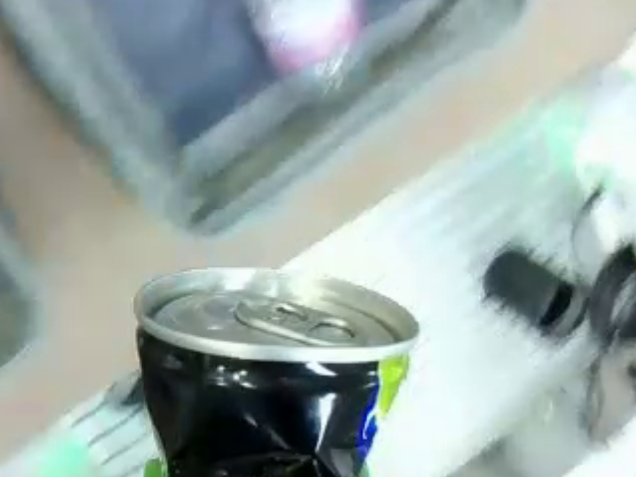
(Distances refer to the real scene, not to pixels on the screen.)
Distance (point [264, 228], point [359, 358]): 0.380m
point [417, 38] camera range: 0.467m
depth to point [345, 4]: 0.416m
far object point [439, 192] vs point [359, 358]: Point [439, 192]
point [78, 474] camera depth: 0.658m
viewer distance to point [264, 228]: 0.505m
